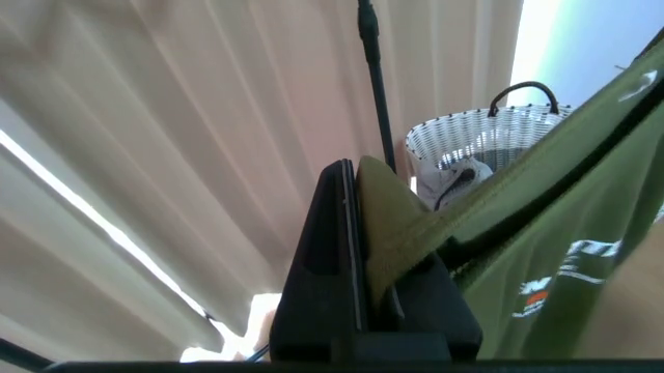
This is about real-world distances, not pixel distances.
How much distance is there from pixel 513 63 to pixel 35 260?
1533mm

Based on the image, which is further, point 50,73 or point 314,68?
point 314,68

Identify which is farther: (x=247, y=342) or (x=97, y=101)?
(x=247, y=342)

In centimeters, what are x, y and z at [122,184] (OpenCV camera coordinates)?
(-40.5, 0.0, 66.9)

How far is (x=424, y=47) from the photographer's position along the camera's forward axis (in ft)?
3.132

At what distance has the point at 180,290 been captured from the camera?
85.6 centimetres

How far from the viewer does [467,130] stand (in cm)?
90.4

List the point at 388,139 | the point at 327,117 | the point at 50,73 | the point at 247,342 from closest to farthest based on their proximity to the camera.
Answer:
the point at 50,73 → the point at 388,139 → the point at 327,117 → the point at 247,342

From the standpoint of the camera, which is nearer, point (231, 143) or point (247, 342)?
point (231, 143)

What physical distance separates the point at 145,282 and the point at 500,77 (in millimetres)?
1328

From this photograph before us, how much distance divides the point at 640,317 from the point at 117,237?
49.29 inches

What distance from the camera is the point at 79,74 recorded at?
0.546 meters

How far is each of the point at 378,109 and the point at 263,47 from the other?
0.273 meters

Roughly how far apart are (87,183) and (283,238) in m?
0.544

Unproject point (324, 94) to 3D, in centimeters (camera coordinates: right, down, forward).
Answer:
(-0.8, -22.5, 84.4)

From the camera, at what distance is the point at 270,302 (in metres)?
1.128

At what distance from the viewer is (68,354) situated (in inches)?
29.43

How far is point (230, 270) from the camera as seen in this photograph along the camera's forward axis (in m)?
0.964

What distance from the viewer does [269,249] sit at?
99.1 centimetres

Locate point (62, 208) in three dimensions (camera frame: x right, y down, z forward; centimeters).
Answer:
(-46.6, 4.2, 59.3)

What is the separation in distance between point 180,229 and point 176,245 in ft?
0.125

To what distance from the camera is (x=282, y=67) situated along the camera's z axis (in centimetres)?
75.3

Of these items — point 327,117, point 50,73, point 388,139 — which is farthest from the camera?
point 327,117
